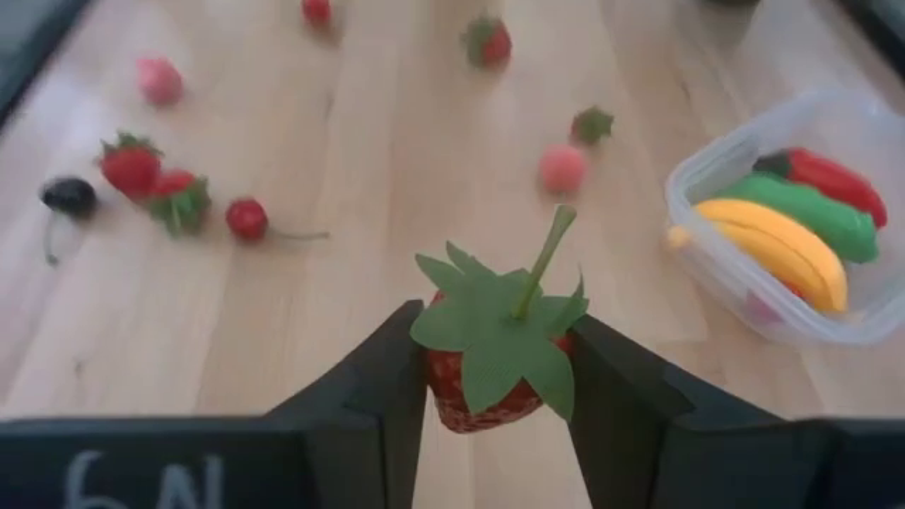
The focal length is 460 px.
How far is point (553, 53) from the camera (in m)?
0.398
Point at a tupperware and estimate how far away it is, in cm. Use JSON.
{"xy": [683, 180], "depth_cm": 25.6}
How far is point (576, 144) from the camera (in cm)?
33.9
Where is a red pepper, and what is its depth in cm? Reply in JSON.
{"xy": [835, 178], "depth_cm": 29.0}
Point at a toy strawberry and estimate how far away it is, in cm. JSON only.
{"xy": [487, 385], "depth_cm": 7.9}
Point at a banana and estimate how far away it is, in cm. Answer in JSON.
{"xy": [771, 248], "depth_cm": 25.6}
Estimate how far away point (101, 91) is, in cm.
36.0
